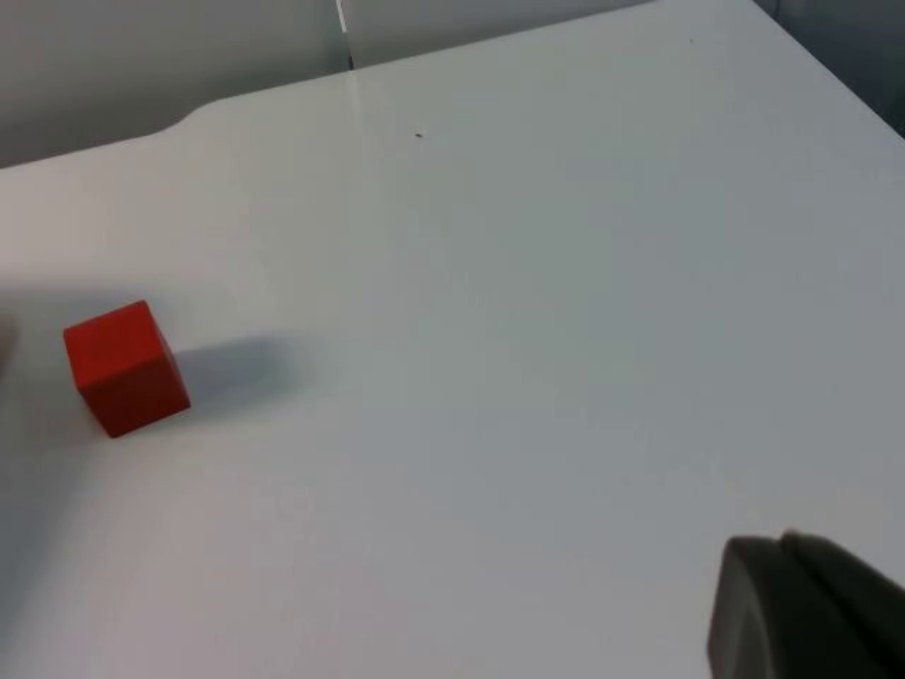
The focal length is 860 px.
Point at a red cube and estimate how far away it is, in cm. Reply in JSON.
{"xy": [130, 385], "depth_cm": 48.8}
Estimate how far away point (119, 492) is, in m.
0.48
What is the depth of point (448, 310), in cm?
55.6
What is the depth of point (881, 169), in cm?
61.1
